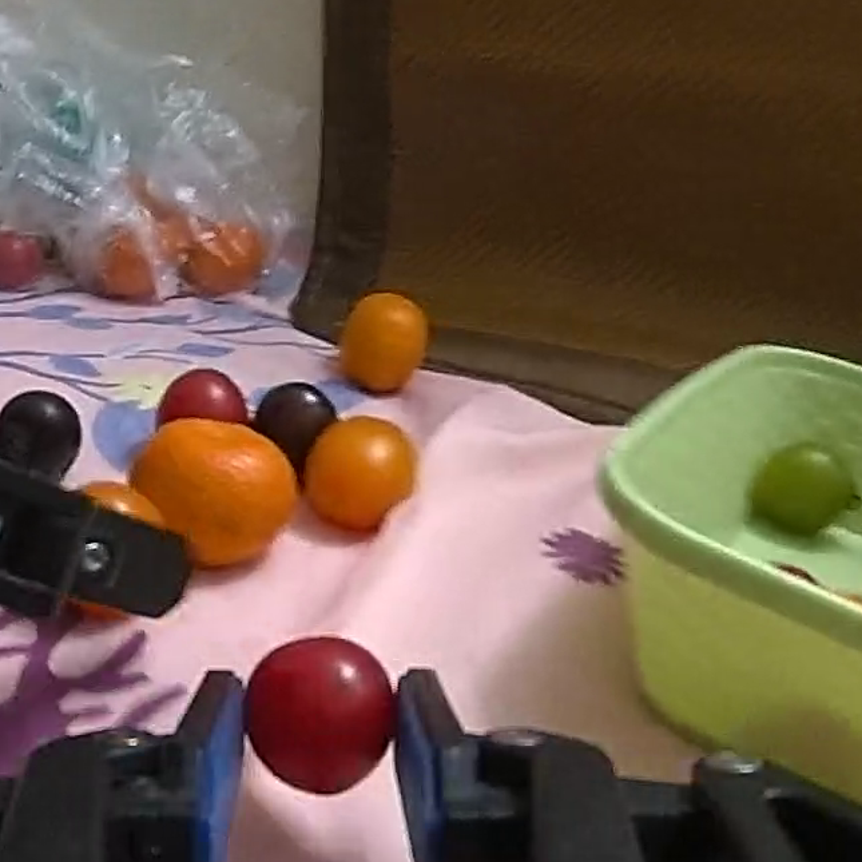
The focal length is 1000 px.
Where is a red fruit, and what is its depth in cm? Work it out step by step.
Location: (317, 712)
Endpoints: (320, 636), (320, 795)
Span in pixels = 795 − 636 = 159 px
True span ≈ 2.2 cm
Depth = focal length × true span / span in pixels = 1000 × 2.2 / 159 = 13.8 cm
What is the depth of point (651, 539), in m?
0.176
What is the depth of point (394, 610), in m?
0.227
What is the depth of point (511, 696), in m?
0.207
